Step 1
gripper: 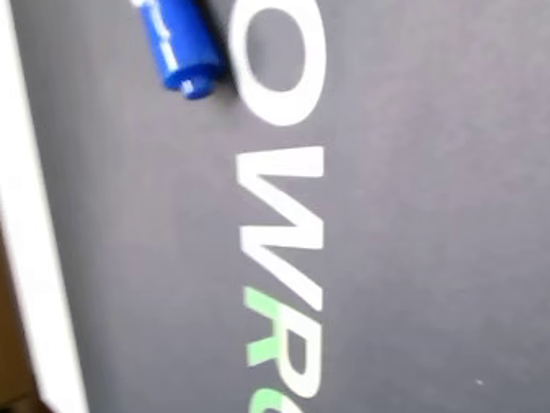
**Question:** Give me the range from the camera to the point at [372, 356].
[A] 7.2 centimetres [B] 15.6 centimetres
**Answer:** [B] 15.6 centimetres

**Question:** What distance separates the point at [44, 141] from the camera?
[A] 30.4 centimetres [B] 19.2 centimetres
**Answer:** [A] 30.4 centimetres

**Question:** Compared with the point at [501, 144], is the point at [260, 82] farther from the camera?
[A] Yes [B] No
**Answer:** [A] Yes

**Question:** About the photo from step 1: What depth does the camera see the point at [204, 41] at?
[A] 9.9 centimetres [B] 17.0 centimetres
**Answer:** [B] 17.0 centimetres

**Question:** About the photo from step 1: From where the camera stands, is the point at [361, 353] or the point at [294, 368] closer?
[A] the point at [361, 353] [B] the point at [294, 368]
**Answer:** [A] the point at [361, 353]

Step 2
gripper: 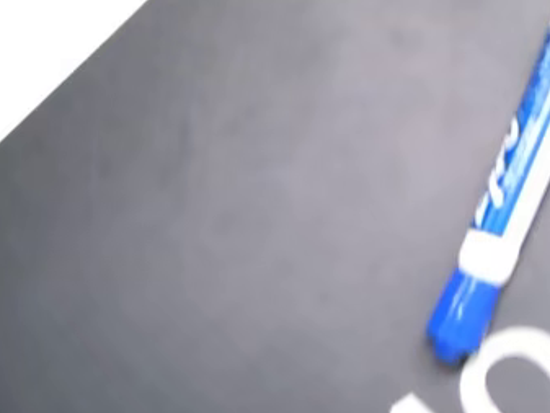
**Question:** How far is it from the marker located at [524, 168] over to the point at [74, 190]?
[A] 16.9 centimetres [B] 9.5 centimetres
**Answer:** [A] 16.9 centimetres

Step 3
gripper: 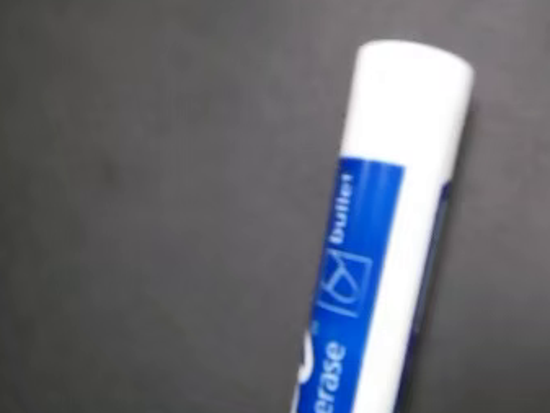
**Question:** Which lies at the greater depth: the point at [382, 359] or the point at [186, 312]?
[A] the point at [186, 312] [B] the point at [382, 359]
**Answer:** [A] the point at [186, 312]

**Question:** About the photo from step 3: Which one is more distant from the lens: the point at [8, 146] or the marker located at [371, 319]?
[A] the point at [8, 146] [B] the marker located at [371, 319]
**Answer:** [A] the point at [8, 146]

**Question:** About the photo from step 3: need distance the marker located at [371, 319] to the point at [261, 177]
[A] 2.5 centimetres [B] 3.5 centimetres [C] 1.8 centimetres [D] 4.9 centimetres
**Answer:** [B] 3.5 centimetres

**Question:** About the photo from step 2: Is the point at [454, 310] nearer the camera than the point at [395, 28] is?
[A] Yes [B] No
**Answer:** [A] Yes

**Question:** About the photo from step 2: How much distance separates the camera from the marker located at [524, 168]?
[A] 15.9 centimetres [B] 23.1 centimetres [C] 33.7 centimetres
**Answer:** [A] 15.9 centimetres

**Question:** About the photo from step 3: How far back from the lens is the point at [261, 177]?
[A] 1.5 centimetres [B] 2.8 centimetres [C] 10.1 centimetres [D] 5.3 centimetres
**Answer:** [C] 10.1 centimetres

